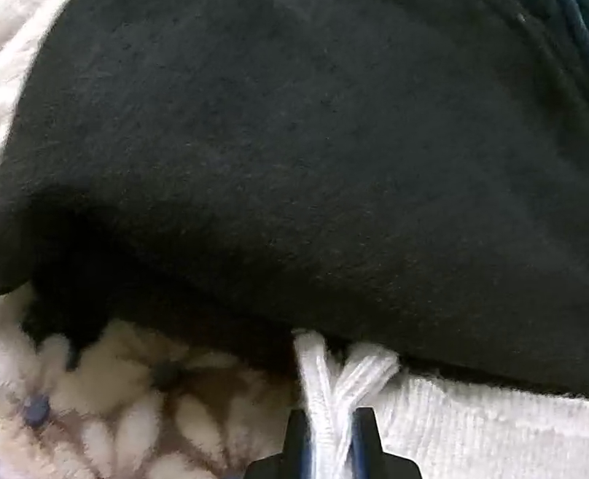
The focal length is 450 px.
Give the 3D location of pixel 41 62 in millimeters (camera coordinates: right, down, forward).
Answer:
(-77, -57, 113)

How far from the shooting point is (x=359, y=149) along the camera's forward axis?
12.5cm

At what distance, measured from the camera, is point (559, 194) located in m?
0.168

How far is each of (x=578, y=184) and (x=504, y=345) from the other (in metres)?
0.101

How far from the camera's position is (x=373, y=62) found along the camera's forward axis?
0.143 metres

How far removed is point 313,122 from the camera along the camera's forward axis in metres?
0.122

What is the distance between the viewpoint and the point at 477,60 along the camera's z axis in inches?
6.83

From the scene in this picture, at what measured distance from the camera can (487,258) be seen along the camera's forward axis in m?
0.135

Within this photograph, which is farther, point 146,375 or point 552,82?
point 552,82

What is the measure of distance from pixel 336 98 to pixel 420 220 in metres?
0.044

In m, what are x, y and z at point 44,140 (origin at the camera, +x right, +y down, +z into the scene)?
(-0.065, -0.028, 0.101)

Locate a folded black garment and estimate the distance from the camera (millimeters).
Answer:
(309,120), 122 millimeters

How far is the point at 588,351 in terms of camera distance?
0.484 ft

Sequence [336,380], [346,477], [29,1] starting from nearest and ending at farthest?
1. [346,477]
2. [336,380]
3. [29,1]

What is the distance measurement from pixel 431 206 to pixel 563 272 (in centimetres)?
7.0

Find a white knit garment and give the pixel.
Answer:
[506, 464]

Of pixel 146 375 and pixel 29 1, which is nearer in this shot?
pixel 146 375

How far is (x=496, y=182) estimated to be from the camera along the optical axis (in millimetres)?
149

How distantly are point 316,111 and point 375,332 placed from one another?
0.064m
